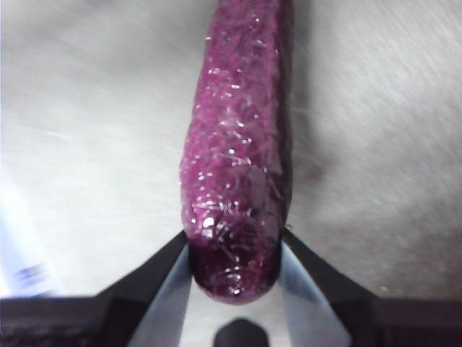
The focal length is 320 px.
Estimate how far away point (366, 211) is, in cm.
15.5
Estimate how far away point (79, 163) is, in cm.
17.2
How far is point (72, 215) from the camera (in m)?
0.17
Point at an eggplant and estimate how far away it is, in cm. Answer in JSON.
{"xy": [236, 168], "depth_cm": 10.8}
